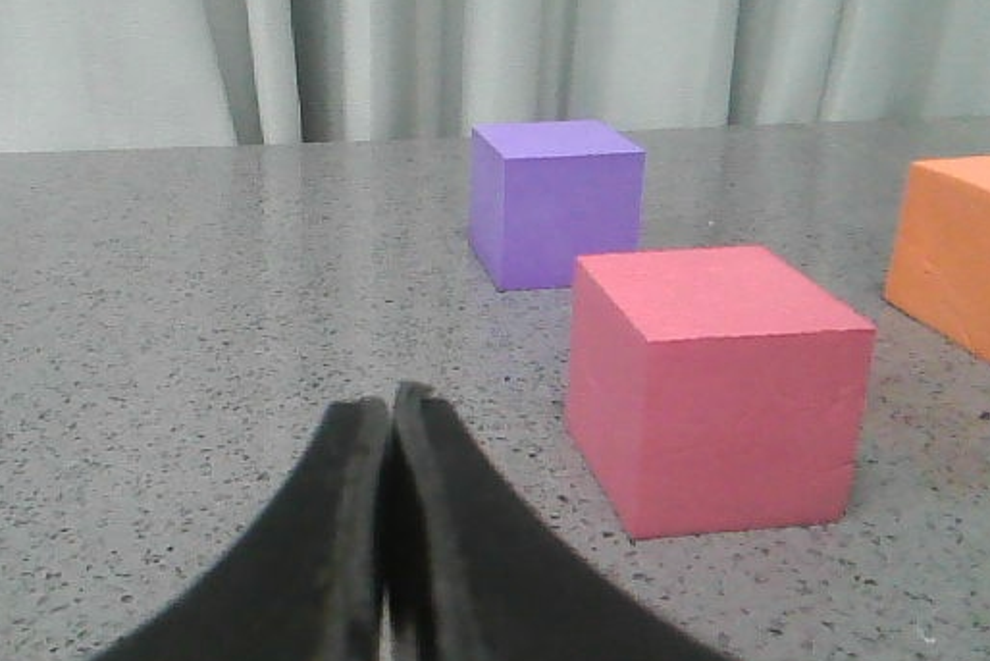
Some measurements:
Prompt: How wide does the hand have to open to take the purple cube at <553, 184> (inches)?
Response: 3.1

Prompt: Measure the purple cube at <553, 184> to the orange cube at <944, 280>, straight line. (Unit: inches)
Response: 5.9

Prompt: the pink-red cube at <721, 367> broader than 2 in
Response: Yes.

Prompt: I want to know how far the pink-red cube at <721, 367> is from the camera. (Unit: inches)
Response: 9.3

